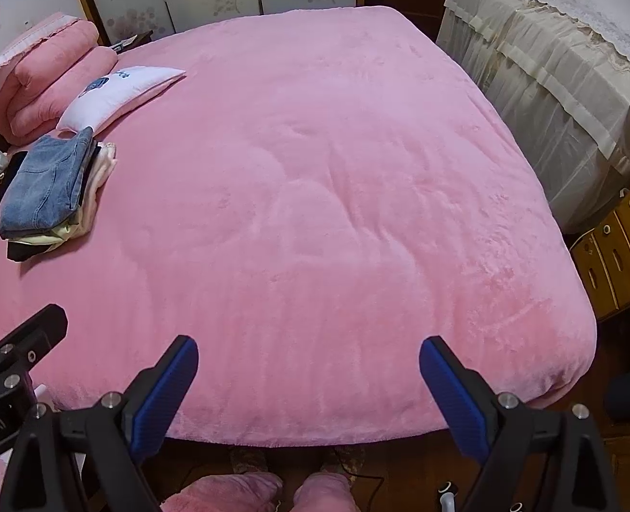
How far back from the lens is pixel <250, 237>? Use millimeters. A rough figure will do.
about 543 mm
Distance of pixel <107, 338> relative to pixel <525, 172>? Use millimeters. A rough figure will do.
about 988 mm
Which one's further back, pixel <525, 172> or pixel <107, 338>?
pixel <525, 172>
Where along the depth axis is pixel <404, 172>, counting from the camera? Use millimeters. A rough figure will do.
about 592 mm
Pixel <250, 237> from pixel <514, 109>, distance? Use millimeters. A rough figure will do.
about 1352 mm
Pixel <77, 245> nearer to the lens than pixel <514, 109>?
yep
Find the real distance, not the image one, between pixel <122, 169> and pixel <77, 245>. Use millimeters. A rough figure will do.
about 240 mm
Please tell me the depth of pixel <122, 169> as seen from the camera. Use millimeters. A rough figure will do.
about 653 mm
